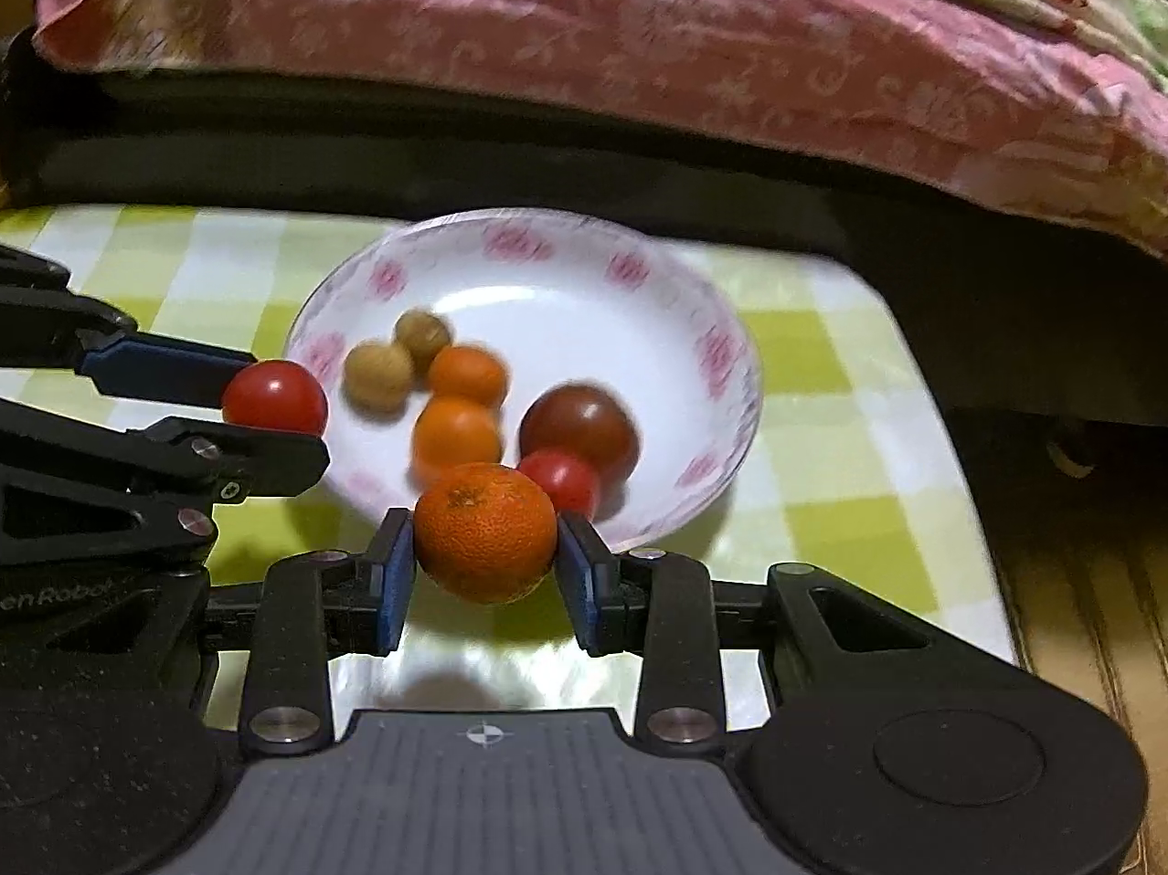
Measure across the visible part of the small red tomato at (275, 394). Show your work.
Real size ~ 2.9 cm
Opposite edges: (226, 388), (327, 401)
Size in pixels = sqrt((327 - 226)**2 + (401 - 388)**2) = 102 px
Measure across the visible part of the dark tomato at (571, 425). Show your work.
Real size ~ 3.9 cm
Opposite edges: (528, 409), (638, 450)
Size in pixels = sqrt((638 - 528)**2 + (450 - 409)**2) = 117 px
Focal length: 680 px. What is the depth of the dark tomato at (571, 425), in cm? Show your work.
Depth = focal length * real size / size in pixels = 680 * 3.9 / 117 = 22.7 cm
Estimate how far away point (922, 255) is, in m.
0.335
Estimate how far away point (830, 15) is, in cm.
27.8
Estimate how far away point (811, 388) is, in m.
0.283
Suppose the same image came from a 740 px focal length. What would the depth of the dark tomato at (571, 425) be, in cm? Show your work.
Depth = focal length * real size / size in pixels = 740 * 3.9 / 117 = 24.7 cm
